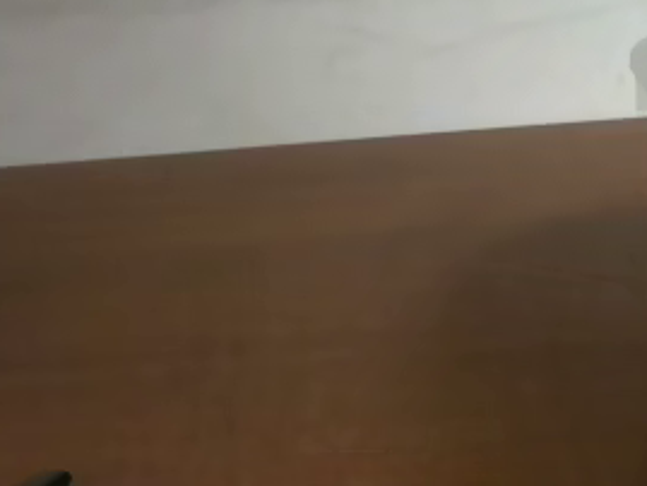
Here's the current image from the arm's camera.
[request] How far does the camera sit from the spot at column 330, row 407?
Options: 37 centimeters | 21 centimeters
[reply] 37 centimeters
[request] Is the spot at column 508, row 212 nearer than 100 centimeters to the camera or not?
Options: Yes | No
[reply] Yes
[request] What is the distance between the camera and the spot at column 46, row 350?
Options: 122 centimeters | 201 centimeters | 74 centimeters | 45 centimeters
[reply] 45 centimeters
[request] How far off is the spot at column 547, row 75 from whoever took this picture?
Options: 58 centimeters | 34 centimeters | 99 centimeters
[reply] 58 centimeters
